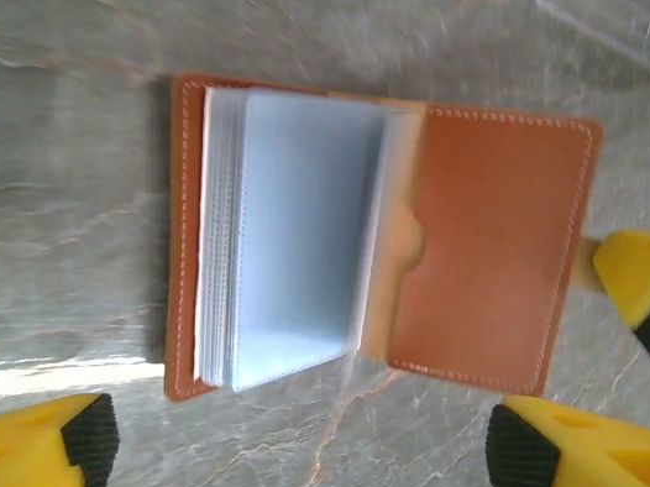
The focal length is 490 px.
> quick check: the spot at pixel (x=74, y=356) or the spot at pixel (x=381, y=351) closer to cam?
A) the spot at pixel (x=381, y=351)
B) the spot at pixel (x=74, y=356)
B
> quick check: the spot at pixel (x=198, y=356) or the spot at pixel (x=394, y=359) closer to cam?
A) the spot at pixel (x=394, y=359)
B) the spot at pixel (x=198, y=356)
B
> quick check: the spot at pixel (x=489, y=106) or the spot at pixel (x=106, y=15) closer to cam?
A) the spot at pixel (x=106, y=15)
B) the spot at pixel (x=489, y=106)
A
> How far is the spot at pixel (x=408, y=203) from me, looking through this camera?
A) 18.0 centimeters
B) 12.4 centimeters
A
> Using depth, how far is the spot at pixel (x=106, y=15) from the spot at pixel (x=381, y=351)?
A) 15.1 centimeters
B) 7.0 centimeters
A
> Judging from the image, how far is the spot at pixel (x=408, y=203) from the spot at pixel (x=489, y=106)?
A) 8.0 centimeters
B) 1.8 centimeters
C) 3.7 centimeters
A
